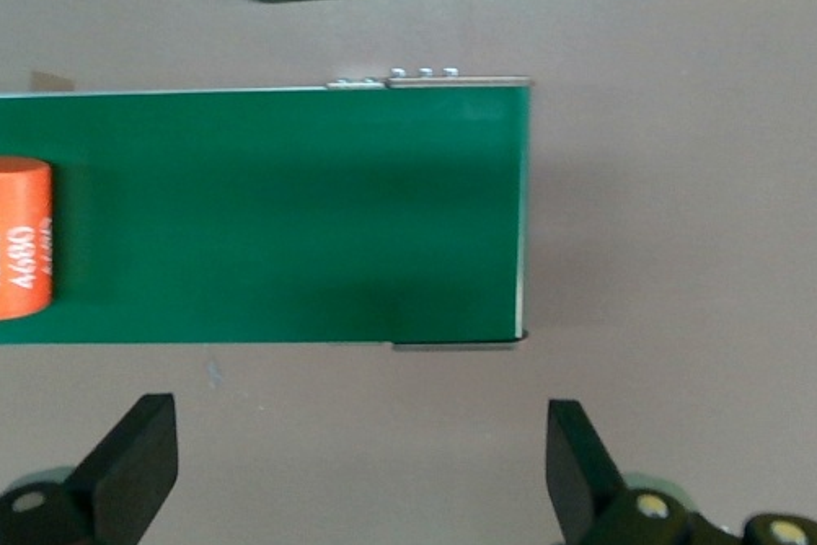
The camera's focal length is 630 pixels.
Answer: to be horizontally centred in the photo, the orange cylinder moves right.
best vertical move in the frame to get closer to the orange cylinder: up
